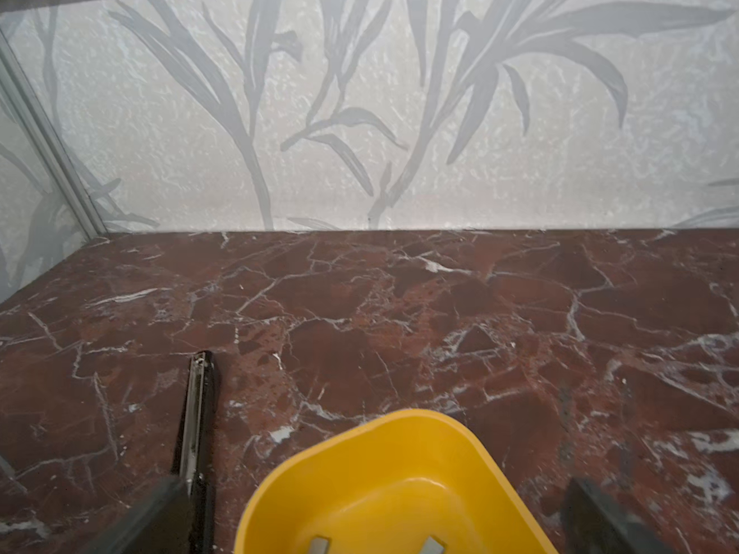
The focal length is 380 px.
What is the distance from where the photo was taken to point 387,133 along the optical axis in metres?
0.60

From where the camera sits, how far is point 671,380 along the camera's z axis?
351 mm

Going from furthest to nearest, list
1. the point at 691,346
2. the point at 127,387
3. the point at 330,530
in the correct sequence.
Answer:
the point at 127,387 > the point at 691,346 > the point at 330,530

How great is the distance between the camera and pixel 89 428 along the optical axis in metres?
0.39

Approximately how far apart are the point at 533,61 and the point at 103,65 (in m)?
0.67

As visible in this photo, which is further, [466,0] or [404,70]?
[404,70]

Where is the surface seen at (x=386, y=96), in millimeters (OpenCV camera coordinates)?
(25, -254, 570)

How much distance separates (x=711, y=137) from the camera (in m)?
0.51

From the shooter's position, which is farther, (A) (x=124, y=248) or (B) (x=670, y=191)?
(A) (x=124, y=248)

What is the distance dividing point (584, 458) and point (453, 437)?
0.12 metres

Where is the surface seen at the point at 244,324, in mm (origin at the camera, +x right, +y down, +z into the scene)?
(-160, 58, 487)

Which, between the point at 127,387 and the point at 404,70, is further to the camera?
the point at 404,70

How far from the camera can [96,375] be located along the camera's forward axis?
17.60 inches

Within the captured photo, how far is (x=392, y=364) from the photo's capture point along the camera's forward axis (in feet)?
1.33

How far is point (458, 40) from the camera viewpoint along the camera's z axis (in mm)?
515

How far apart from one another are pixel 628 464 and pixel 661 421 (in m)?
0.06

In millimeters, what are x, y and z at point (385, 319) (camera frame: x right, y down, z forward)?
(20, 50, 463)

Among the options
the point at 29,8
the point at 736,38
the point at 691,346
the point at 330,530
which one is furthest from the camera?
the point at 29,8

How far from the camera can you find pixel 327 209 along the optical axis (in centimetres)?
68.8

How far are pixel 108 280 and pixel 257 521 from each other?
1.759 ft

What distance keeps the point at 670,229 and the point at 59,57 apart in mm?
988

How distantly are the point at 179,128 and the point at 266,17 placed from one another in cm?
24.2

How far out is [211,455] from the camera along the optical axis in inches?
13.66
